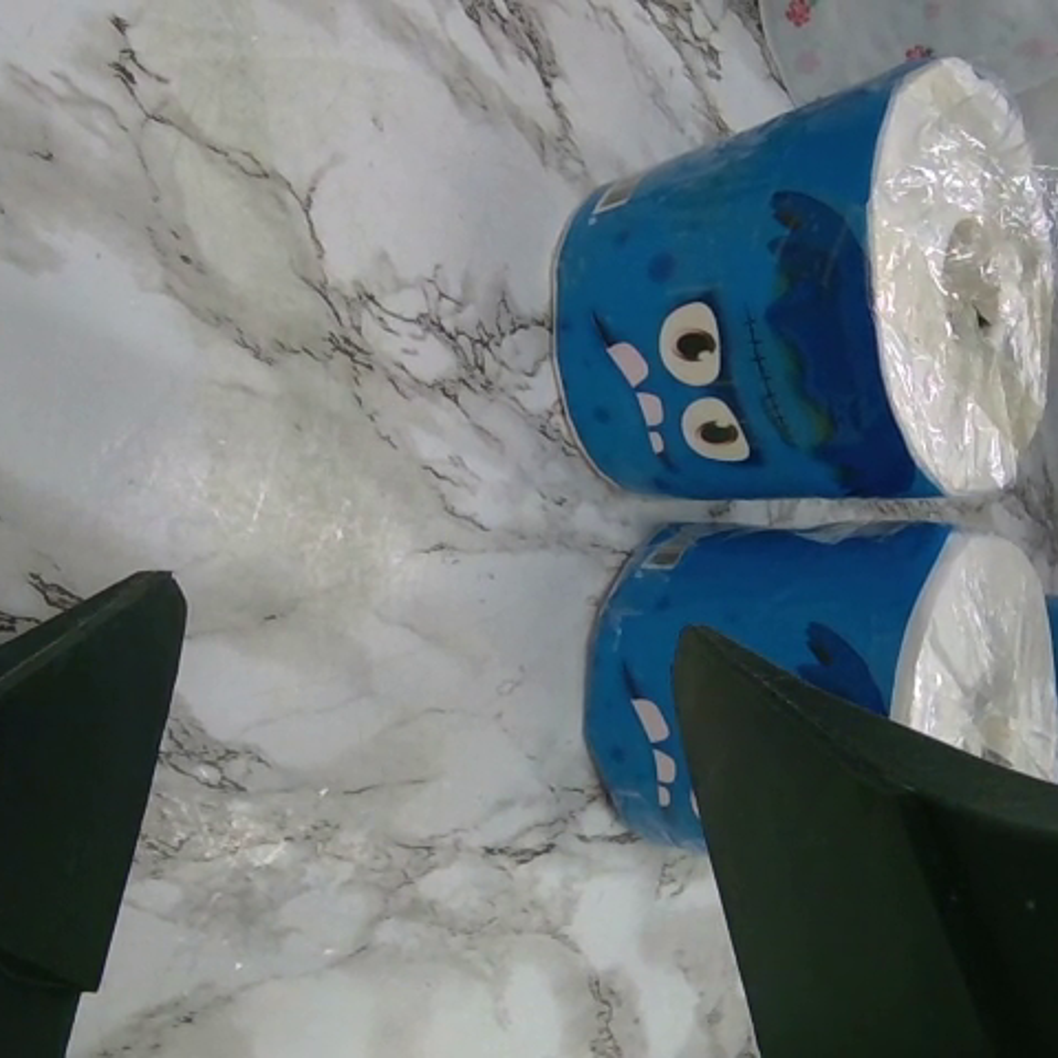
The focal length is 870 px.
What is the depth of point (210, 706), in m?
0.20
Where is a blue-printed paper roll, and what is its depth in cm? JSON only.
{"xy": [805, 309], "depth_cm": 20.0}
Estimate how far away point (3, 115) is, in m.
0.17
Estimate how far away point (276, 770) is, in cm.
21.3
